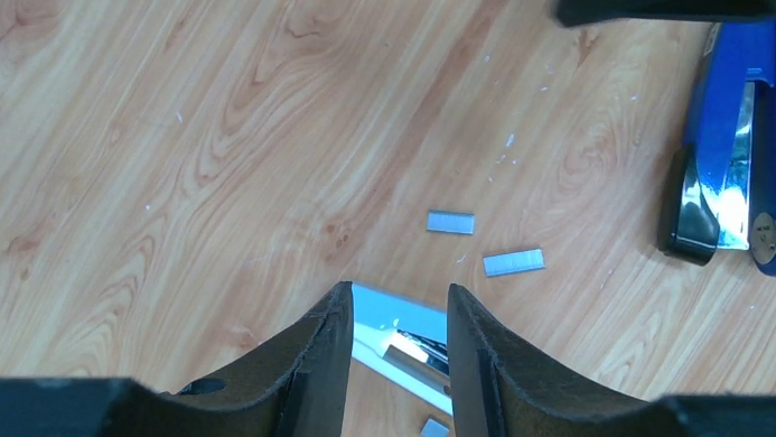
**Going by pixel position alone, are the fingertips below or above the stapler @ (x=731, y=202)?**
below

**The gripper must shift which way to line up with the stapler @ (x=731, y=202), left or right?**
right

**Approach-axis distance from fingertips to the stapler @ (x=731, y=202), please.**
10.1 cm

